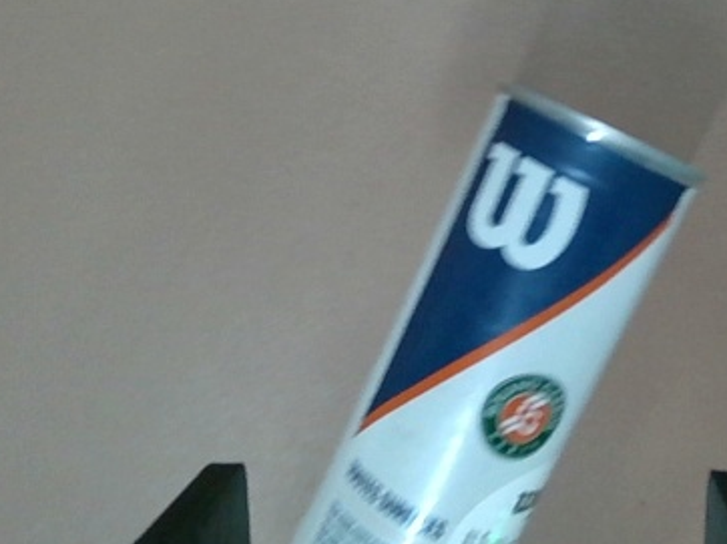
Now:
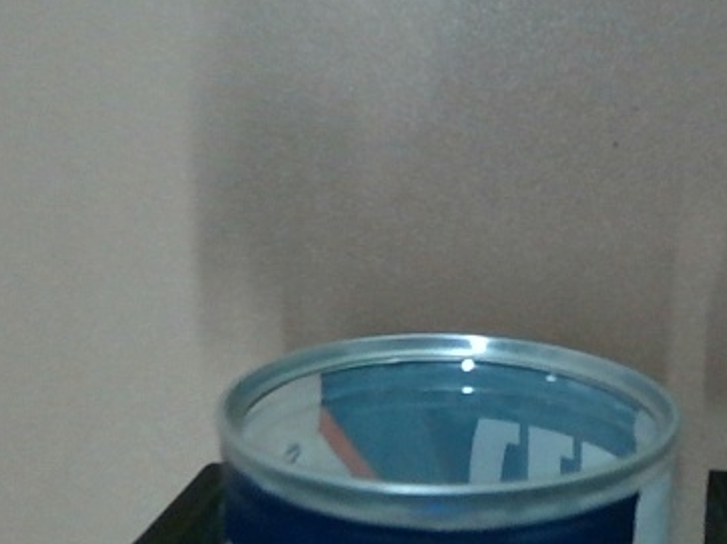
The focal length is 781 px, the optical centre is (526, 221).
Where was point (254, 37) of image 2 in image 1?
out of view
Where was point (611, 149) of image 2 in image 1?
[697, 55]
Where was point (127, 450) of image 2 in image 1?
[366, 113]
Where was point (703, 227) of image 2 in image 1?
[726, 115]
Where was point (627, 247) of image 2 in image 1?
[684, 110]
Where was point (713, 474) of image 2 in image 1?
on the gripper
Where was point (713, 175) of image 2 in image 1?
out of view
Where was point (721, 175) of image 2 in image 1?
out of view
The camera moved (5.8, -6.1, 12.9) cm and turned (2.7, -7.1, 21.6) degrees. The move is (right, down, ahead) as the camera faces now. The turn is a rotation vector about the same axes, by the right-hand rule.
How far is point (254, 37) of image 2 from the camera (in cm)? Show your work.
Match in image 1: out of view, so can't triangulate
Depth by eye: about 16.5 cm
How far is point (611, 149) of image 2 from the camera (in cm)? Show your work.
Match in image 1: (697, 55)
Lens distortion: small
Without the rotation = (697, 55) rotated by (-2.7, 7.1, -21.6) degrees = (728, 18)
Shift in y = 18 - 149 = -131 px
Pixels from centre = 18 - 221 = -203 px
Depth = (focal length * move down - pixels from centre * move ahead) / shift = (781 * (-6.1) - (-203) * 12.9) / (-131) = (-4764.1 - (-2618.7)) / (-131) = -2145.4 / (-131) = 16.4 cm
